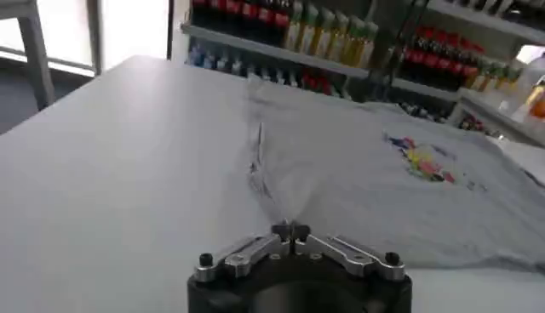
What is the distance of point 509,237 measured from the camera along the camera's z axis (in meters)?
0.355

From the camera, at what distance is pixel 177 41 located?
1369mm

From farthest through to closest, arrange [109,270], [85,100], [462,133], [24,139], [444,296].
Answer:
1. [462,133]
2. [85,100]
3. [24,139]
4. [444,296]
5. [109,270]

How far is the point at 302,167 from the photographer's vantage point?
0.372 m

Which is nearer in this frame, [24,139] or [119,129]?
[24,139]

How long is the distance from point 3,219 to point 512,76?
1.917 m

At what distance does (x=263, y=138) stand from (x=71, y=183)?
0.774 feet

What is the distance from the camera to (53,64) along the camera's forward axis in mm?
1896

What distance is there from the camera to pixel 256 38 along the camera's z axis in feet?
4.120

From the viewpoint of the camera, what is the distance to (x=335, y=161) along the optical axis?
16.10 inches

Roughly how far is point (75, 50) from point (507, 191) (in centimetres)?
234.0

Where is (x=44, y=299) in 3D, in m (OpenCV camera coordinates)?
(-0.143, 0.087, 0.175)

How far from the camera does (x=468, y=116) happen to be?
154.5 cm

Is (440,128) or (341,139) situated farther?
(440,128)

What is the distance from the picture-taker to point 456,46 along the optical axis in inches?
52.89

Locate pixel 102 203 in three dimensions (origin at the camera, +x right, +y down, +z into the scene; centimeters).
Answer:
(-15.1, 3.8, 24.6)

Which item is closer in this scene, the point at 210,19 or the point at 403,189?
the point at 403,189

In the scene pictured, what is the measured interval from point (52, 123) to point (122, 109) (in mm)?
84

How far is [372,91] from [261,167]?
112.9cm

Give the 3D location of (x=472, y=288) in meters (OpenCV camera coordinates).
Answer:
(0.193, 0.125, 0.271)

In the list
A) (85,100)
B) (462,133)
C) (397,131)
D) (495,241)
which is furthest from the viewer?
(462,133)

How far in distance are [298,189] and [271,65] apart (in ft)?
4.282

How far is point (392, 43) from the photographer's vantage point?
1.222 metres
